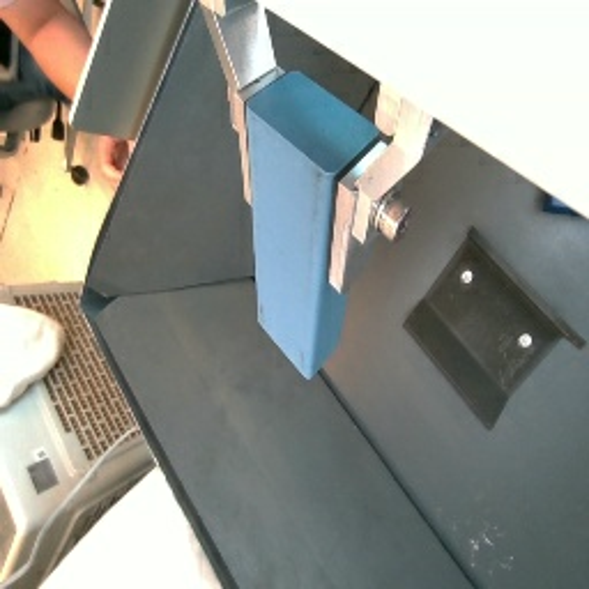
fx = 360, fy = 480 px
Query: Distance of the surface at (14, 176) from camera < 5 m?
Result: yep
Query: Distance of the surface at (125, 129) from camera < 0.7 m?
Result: yep
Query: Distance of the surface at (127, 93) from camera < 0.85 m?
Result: yep
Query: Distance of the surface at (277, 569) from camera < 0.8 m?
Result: yep
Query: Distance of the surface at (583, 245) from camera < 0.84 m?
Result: yep
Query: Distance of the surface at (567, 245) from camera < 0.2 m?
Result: nope
